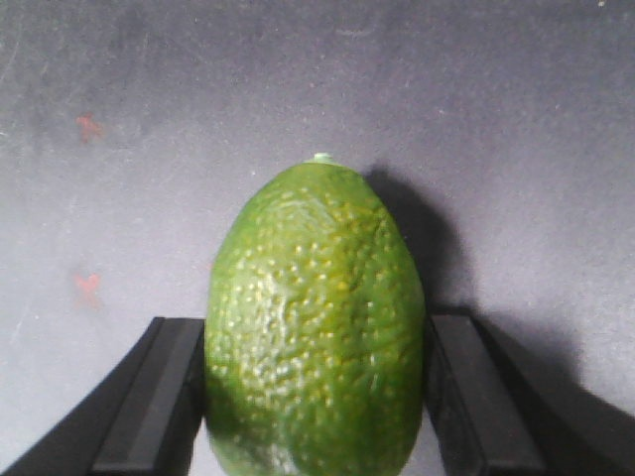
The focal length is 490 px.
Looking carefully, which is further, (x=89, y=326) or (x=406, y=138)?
(x=89, y=326)

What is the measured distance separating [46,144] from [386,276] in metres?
0.14

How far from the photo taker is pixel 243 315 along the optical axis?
0.10 m

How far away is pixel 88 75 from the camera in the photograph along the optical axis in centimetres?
17.6

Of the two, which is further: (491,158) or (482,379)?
(491,158)

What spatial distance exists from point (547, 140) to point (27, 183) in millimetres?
175

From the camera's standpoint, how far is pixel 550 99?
122 mm

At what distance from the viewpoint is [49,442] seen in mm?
77

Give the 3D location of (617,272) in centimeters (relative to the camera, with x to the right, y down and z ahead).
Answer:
(6.8, 1.1, 11.1)

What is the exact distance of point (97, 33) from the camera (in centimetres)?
17.3

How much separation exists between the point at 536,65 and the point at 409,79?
0.03 meters

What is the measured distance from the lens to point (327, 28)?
145 mm

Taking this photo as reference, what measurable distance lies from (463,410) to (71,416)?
0.07m

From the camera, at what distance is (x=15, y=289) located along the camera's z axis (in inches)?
7.02

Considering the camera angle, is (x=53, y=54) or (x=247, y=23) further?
(x=53, y=54)

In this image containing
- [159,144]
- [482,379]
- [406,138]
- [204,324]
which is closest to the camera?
[482,379]

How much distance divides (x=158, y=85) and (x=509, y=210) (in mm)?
118

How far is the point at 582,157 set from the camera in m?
0.12

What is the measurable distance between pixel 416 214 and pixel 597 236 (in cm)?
4.3

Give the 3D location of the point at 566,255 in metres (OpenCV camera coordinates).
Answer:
(0.059, 0.008, 0.116)

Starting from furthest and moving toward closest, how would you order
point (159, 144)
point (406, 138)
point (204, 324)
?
point (159, 144), point (406, 138), point (204, 324)

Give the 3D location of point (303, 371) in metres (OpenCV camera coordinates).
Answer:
(-0.003, 0.029, 0.097)

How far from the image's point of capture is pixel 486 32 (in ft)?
0.42
